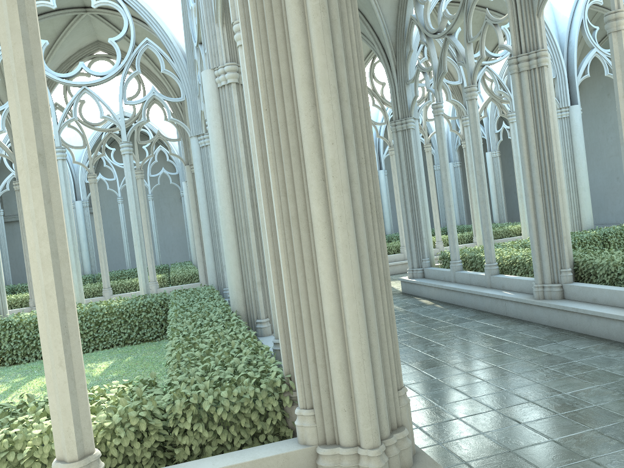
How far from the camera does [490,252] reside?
9.90 metres

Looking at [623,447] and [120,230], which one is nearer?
[623,447]

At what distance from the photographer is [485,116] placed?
60.8 ft

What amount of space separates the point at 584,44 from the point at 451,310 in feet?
43.7

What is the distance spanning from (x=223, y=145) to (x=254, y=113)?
3343 millimetres

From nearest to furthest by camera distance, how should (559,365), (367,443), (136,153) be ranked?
(367,443) → (559,365) → (136,153)

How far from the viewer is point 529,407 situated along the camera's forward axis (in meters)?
5.01

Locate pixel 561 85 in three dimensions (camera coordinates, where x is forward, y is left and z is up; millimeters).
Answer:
(13685, -6319, 3773)

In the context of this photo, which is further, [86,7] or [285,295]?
[86,7]

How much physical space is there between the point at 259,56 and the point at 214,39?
3922mm

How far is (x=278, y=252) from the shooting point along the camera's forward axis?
3.73 meters

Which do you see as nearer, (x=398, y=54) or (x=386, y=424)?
(x=386, y=424)

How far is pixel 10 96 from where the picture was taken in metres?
2.98

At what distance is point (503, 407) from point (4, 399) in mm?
6393

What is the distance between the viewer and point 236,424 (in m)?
3.74

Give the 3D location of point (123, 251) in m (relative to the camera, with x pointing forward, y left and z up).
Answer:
(27.47, 9.59, -0.88)

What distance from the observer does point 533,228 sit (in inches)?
324

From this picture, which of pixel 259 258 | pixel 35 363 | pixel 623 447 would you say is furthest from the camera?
pixel 35 363

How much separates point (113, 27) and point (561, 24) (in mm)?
11626

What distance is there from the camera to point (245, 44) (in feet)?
12.2

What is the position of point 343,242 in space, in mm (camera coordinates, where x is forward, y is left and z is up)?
(3152, -183, -52)

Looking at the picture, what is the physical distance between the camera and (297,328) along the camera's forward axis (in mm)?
3352

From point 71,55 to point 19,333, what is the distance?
8.74 metres
